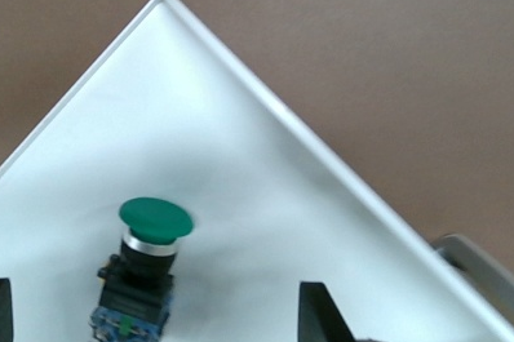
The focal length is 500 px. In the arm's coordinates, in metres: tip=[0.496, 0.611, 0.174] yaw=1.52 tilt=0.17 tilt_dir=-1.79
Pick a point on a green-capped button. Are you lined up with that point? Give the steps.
Green-capped button: pixel (156, 221)
Spot straight below the gripper: (205, 206)
Error right in the image ≈ -0.022 m
Error up in the image ≈ -0.002 m
Image right, in the arm's axes = (cos(yaw), sin(yaw)) = (cos(1.52), sin(1.52)) = (0.051, 0.999)
Image up, in the arm's axes = (-sin(yaw), cos(yaw)) = (-0.999, 0.051)
Move = error right × image right + error up × image up = -0.022 × (0.051, 0.999) + (-0.002) × (-0.999, 0.051) = (0.001, -0.022) m
Target = tip + move = (0.496, 0.611) + (0.001, -0.022) = (0.497, 0.589) m
Length of the move = √(0.001² + (-0.022)²) = 0.022 m
Lined up (within 0.02 m)? 0.022 ≥ 0.02, so no
